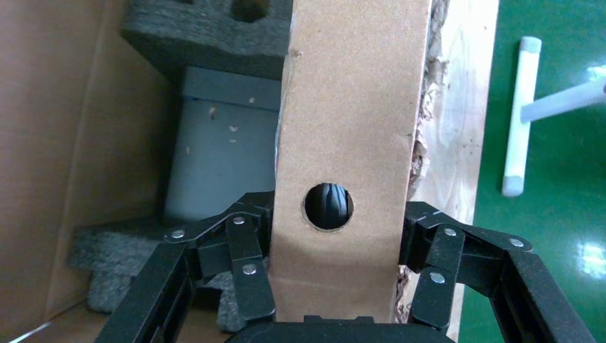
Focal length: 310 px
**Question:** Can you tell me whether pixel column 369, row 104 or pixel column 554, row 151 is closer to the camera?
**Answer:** pixel column 369, row 104

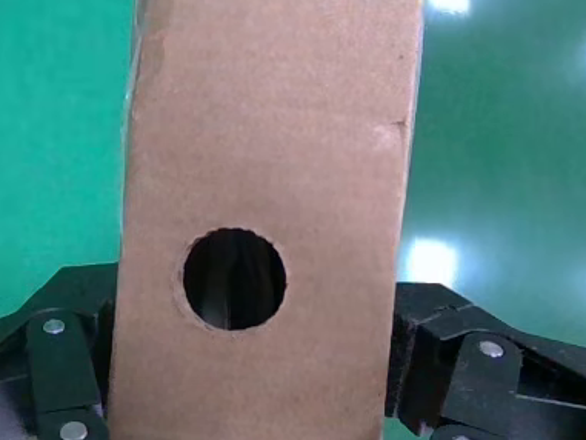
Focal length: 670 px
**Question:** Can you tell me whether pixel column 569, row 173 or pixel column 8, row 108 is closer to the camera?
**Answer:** pixel column 8, row 108

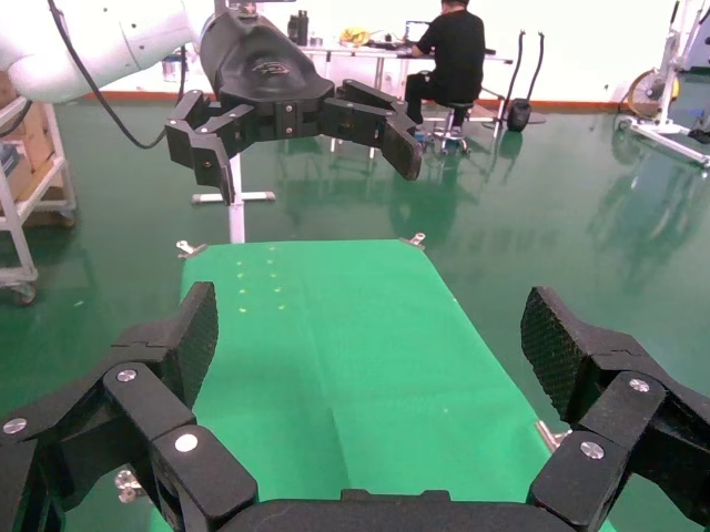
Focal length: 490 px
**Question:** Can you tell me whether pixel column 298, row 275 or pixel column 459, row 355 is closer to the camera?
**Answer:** pixel column 459, row 355

